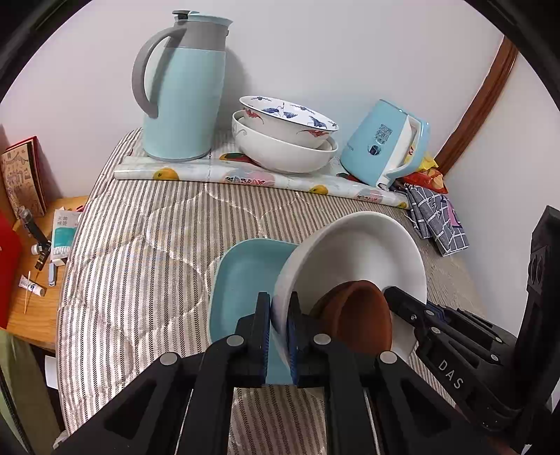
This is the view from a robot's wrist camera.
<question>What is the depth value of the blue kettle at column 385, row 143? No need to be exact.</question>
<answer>38 cm</answer>
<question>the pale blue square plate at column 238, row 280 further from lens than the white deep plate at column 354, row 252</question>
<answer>yes</answer>
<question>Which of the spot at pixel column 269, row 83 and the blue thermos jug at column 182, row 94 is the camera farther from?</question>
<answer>the spot at pixel column 269, row 83</answer>
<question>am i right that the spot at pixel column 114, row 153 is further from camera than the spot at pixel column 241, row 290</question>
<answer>yes</answer>
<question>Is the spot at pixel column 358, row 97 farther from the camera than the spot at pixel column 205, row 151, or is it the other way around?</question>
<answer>the spot at pixel column 358, row 97</answer>
